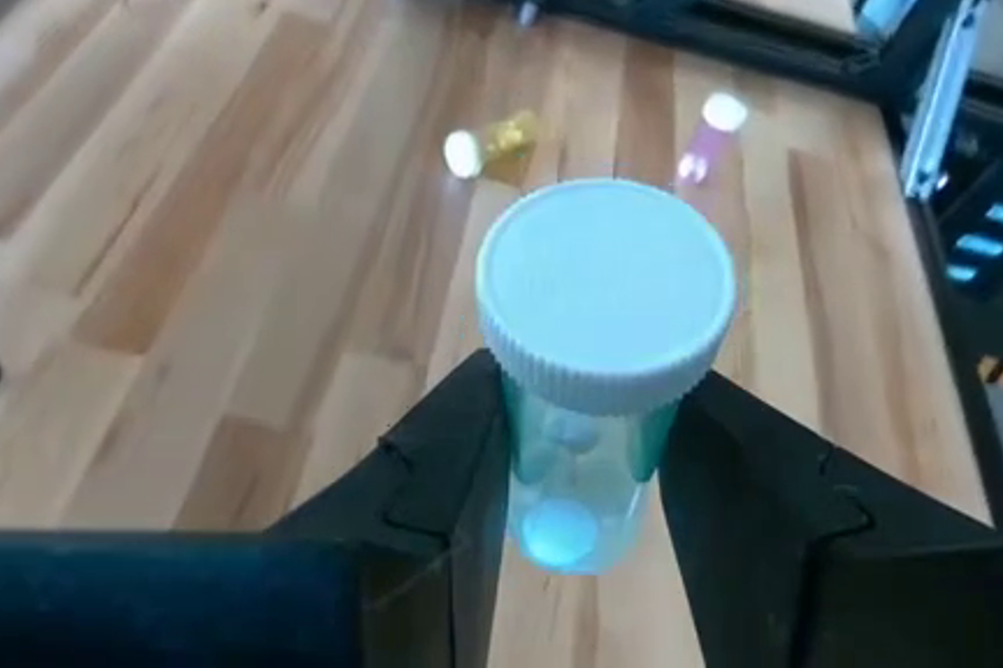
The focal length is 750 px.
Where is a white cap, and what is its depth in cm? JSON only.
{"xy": [604, 281], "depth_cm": 7.7}
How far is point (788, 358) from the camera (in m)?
0.442
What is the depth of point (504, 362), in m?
0.077
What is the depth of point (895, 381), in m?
0.449
